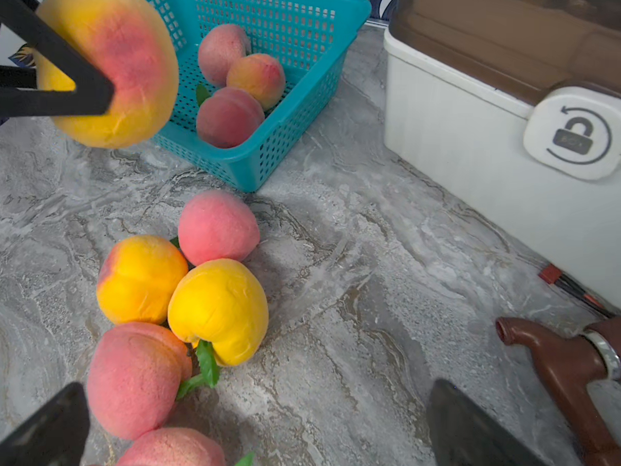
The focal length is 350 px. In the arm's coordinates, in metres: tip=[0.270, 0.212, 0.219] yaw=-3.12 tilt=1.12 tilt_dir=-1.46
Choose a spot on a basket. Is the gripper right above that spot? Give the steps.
Basket: at (301, 24)
Spot straight below the gripper: (308, 456)
Offset right in the picture ≈ 0.026 m (measured parallel to the ground, though from here the point appears left of the landing spot)
Offset up in the picture ≈ 0.432 m
Picture right, in the arm's axes = (cos(yaw), sin(yaw)) = (cos(-3.12), sin(-3.12)) = (-1.000, -0.022)
Picture up, in the arm's axes = (-sin(yaw), cos(yaw)) = (0.022, -1.000)
Move = offset right × picture right + offset up × picture up = 0.026 × (-1.000, -0.022) + 0.432 × (0.022, -1.000) = (-0.016, -0.433) m
Goal = tip + move = (0.270, 0.212) + (-0.016, -0.433) = (0.254, -0.221) m
Distance to move = √((-0.016)² + (-0.433)²) = 0.433 m
Lined up (within 0.02 m)? 0.433 ≥ 0.02, so no
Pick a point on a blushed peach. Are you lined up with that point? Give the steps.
Blushed peach: at (99, 15)
Spot straight below the gripper: (308, 456)
Offset right in the picture ≈ -0.070 m
Offset up in the picture ≈ 0.142 m
Picture right, in the arm's axes = (cos(yaw), sin(yaw)) = (cos(-3.12), sin(-3.12)) = (-1.000, -0.022)
Picture up, in the arm's axes = (-sin(yaw), cos(yaw)) = (0.022, -1.000)
Move = offset right × picture right + offset up × picture up = -0.070 × (-1.000, -0.022) + 0.142 × (0.022, -1.000) = (0.073, -0.140) m
Goal = tip + move = (0.270, 0.212) + (0.073, -0.140) = (0.343, 0.072) m
Distance to move = √(0.073² + (-0.140)²) = 0.158 m
Lined up (within 0.02 m)? 0.158 ≥ 0.02, so no
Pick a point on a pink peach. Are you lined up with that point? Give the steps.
Pink peach: at (226, 45)
Spot straight below the gripper: (308, 456)
Offset right in the picture ≈ -0.074 m
Offset up in the picture ≈ 0.415 m
Picture right, in the arm's axes = (cos(yaw), sin(yaw)) = (cos(-3.12), sin(-3.12)) = (-1.000, -0.022)
Picture up, in the arm's axes = (-sin(yaw), cos(yaw)) = (0.022, -1.000)
Move = offset right × picture right + offset up × picture up = -0.074 × (-1.000, -0.022) + 0.415 × (0.022, -1.000) = (0.083, -0.413) m
Goal = tip + move = (0.270, 0.212) + (0.083, -0.413) = (0.353, -0.201) m
Distance to move = √(0.083² + (-0.413)²) = 0.421 m
Lined up (within 0.02 m)? 0.421 ≥ 0.02, so no
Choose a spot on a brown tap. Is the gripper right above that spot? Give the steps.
Brown tap: at (617, 349)
Spot straight below the gripper: (308, 456)
Offset right in the picture ≈ 0.211 m
Offset up in the picture ≈ 0.053 m
Picture right, in the arm's axes = (cos(yaw), sin(yaw)) = (cos(-3.12), sin(-3.12)) = (-1.000, -0.022)
Picture up, in the arm's axes = (-sin(yaw), cos(yaw)) = (0.022, -1.000)
Move = offset right × picture right + offset up × picture up = 0.211 × (-1.000, -0.022) + 0.053 × (0.022, -1.000) = (-0.210, -0.058) m
Goal = tip + move = (0.270, 0.212) + (-0.210, -0.058) = (0.060, 0.154) m
Distance to move = √((-0.210)² + (-0.058)²) = 0.218 m
Lined up (within 0.02 m)? 0.218 ≥ 0.02, so no
